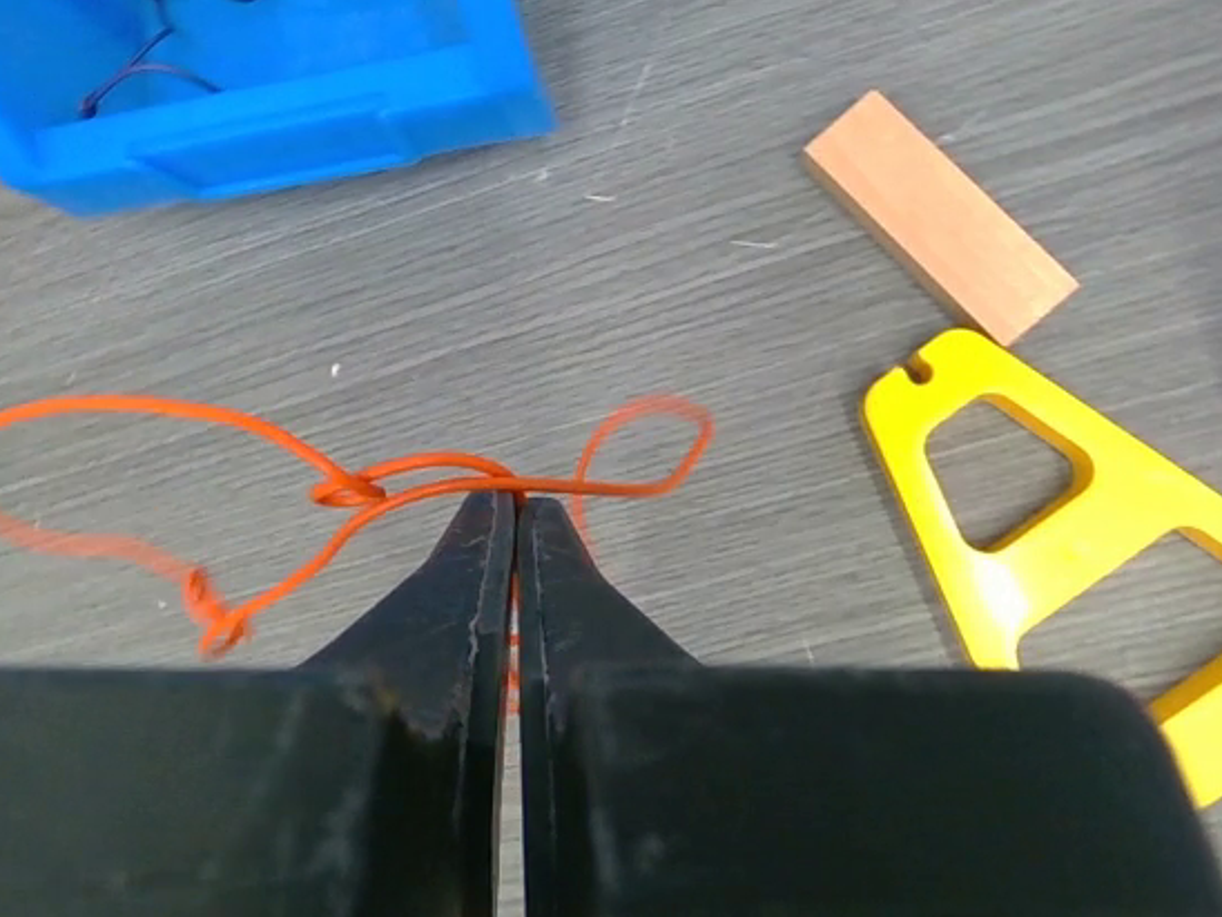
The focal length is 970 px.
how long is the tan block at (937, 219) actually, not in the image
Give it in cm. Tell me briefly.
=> It's 7.5 cm long.
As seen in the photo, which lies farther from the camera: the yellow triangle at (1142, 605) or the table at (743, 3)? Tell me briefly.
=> The table is more distant.
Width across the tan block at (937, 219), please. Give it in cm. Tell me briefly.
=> Around 2.8 cm across.
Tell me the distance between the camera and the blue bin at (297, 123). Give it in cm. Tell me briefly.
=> That's 25.1 cm.
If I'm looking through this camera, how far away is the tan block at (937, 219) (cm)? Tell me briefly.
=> I'd estimate 25.3 cm.
